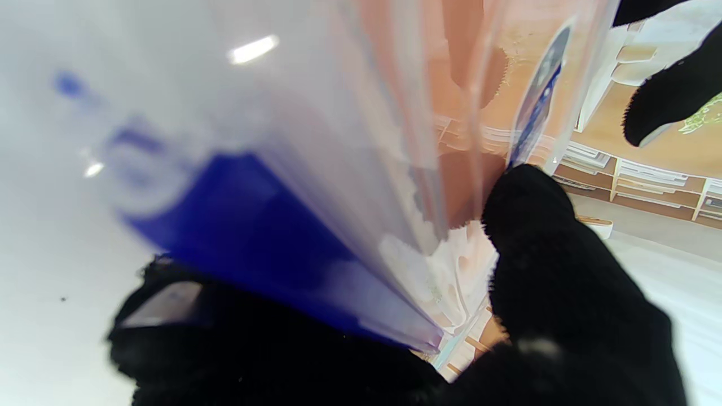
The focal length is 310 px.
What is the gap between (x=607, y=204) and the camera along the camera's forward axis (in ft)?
1.92

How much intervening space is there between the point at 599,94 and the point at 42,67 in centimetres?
83.9

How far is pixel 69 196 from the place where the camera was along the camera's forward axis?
0.261 ft

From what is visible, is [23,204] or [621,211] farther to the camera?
[621,211]

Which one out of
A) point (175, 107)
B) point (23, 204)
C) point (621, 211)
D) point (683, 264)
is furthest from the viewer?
point (621, 211)

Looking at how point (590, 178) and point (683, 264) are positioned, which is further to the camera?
point (590, 178)

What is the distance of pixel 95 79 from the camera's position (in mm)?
81

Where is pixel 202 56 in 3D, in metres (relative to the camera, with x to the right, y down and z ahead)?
(-0.044, -0.045, 0.092)

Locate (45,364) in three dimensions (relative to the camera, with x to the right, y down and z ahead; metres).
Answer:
(-0.093, 0.048, 0.092)

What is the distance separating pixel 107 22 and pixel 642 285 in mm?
662

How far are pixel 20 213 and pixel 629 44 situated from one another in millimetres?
949

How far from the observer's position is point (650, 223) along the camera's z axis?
52.8 centimetres

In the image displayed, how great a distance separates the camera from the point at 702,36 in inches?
22.35

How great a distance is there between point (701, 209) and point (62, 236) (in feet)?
2.57

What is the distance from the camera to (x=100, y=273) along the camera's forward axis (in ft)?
0.31

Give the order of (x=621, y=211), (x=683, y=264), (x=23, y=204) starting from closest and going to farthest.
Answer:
(x=23, y=204) < (x=683, y=264) < (x=621, y=211)

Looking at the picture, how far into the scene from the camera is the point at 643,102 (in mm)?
116

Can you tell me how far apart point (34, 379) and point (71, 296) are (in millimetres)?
30

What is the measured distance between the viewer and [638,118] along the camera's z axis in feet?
0.39

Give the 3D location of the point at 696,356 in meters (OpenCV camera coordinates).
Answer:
(0.445, 0.191, 0.385)

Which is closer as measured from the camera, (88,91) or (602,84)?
(88,91)

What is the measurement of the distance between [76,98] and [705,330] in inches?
26.13

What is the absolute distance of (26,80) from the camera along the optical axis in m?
0.07
